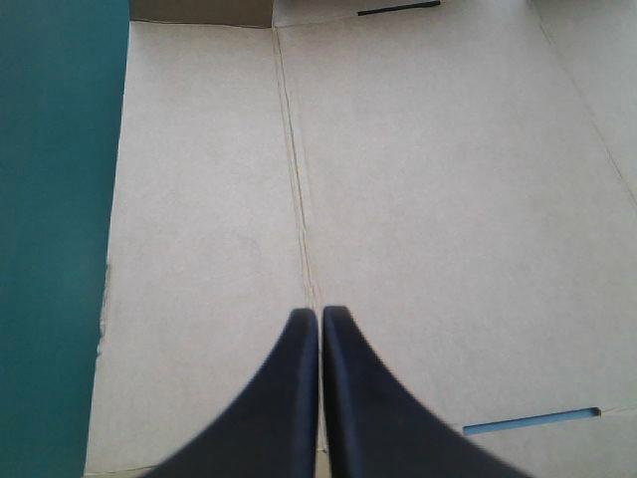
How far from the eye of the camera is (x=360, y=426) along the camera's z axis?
2.74 inches

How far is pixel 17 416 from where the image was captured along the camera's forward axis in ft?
0.746

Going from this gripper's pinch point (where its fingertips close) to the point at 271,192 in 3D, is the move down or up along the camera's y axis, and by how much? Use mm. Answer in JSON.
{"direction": "up", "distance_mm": 44}

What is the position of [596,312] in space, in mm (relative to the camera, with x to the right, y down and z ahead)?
(141, 49, 249)

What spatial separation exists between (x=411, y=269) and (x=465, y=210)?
0.049m

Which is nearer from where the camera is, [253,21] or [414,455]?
[414,455]

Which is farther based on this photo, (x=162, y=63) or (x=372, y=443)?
(x=162, y=63)

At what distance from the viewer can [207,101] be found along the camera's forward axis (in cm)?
32.0

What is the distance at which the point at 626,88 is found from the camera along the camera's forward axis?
0.319m

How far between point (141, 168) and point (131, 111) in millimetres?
48

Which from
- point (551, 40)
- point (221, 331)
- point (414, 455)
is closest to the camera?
point (414, 455)

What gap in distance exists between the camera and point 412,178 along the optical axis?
0.286 metres

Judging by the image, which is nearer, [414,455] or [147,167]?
[414,455]

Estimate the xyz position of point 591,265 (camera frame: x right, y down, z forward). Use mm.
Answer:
(145, 27, 261)

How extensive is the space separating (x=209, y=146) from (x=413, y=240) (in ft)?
0.442

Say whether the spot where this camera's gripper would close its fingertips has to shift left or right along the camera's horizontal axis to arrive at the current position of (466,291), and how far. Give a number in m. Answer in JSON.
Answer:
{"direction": "right", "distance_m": 0.076}

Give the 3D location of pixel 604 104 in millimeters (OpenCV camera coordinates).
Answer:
(182, -69, 312)

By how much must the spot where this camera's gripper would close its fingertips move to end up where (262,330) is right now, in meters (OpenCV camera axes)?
(-0.028, 0.026, 0.126)

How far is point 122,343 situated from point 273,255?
0.085 metres

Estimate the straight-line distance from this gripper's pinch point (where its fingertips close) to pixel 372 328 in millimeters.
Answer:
131

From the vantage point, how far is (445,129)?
1.007ft

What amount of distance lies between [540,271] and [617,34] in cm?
19.9

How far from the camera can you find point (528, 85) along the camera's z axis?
1.052ft

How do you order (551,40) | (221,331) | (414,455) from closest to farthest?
(414,455), (221,331), (551,40)

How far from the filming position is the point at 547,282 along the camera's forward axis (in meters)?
0.253

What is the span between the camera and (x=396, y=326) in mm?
243

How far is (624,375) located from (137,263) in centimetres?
24.6
